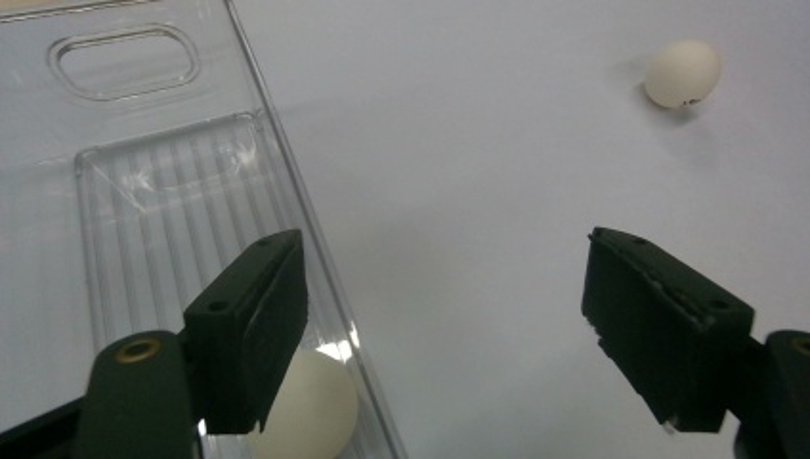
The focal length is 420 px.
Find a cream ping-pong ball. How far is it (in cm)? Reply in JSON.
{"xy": [684, 69], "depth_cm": 24.3}
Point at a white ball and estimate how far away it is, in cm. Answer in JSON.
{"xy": [314, 414], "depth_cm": 13.4}
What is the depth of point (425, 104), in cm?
25.1
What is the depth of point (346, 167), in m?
0.23
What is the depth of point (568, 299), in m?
0.20
